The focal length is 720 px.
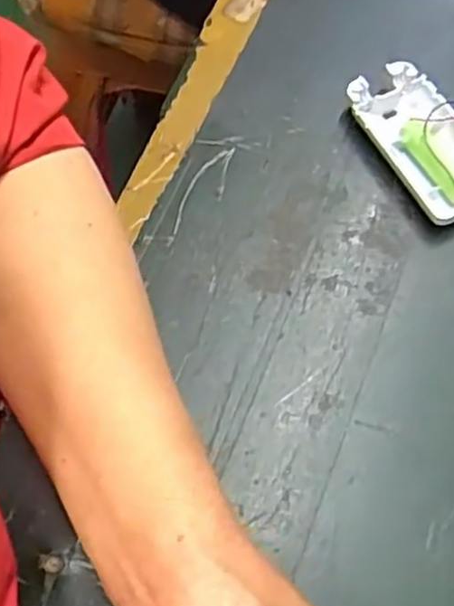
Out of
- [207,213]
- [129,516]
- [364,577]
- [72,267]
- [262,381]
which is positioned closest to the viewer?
[129,516]

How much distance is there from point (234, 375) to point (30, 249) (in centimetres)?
12.0

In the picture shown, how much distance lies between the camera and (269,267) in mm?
358

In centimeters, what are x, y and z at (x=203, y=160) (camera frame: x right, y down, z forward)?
(-1.3, -7.6, 38.9)

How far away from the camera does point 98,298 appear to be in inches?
10.24

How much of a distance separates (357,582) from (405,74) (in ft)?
0.847

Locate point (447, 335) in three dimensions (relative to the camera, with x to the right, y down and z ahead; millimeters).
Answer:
(105, 16, 345)

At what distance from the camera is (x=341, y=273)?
1.170 feet

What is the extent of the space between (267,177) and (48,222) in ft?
0.501

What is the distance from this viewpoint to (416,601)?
297mm

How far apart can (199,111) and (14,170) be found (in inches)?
6.05

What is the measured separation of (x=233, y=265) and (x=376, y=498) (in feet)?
0.428

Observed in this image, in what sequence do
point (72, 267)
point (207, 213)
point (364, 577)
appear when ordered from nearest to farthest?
1. point (72, 267)
2. point (364, 577)
3. point (207, 213)

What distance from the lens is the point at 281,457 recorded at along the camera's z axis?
32.0cm

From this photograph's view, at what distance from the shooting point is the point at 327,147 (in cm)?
39.2

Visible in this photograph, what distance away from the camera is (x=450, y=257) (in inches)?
14.32

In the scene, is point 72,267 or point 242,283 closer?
point 72,267

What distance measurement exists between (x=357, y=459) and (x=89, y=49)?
1.926 ft

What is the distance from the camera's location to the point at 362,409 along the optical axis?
32.9cm

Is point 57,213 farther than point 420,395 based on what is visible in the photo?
No

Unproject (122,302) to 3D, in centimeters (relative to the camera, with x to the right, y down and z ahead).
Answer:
(-3.9, 0.0, 26.5)

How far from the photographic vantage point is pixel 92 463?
0.245 meters

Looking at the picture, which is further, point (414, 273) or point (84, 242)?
point (414, 273)
